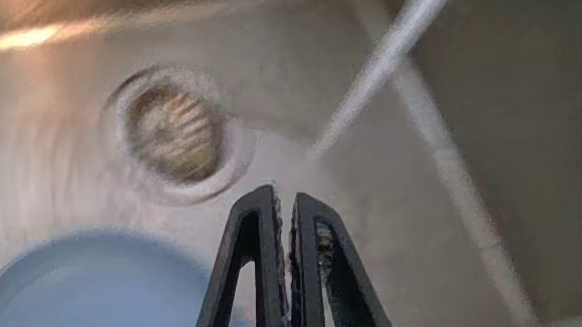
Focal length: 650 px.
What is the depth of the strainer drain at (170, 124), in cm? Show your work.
Physical size ≈ 11.2 cm
Opposite edges: (136, 74), (217, 193)
Apparent size = √((217 - 136)² + (193 - 74)²) = 144 px
Distance from the camera = focal length · physical size / apparent size = 650 · 11.2 / 144 = 50.6 cm
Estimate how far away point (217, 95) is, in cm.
52.8
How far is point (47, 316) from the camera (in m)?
0.435
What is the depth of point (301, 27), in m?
0.565
